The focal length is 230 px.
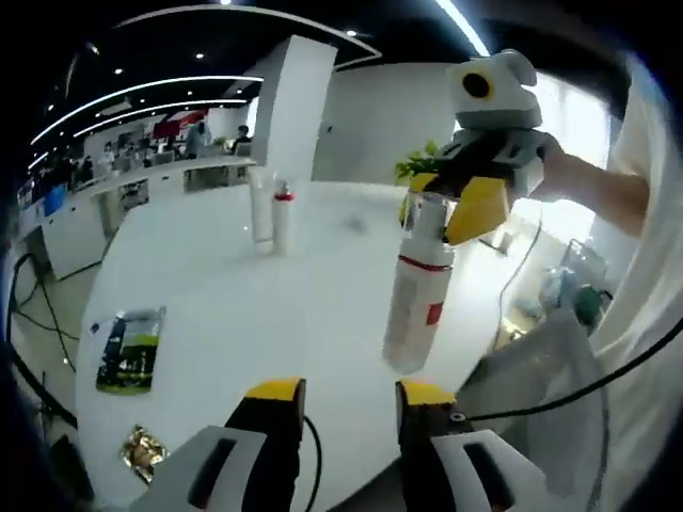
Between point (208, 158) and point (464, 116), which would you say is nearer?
point (464, 116)

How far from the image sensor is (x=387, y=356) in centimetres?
15.1

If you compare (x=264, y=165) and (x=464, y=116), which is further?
(x=264, y=165)

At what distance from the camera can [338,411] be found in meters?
0.216

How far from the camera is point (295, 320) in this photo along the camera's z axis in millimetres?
320

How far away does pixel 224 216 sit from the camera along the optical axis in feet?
1.995

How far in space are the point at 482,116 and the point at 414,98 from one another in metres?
2.929

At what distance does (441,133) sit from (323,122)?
1960mm

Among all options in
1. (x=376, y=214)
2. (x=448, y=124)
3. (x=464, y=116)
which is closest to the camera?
(x=464, y=116)

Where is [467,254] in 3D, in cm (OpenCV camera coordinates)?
(39.2, -8.1, 69.4)

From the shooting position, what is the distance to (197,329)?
10.31 inches

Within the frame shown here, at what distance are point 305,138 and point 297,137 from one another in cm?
12.0

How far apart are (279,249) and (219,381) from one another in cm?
31.7

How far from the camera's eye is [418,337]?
135 millimetres

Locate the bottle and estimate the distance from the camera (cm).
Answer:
[414, 304], 12.9 cm

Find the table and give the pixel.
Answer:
[213, 309]

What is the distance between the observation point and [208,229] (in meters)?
0.516

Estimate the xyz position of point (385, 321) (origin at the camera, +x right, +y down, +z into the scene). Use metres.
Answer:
(0.053, 0.069, 0.354)

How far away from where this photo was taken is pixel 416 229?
122mm
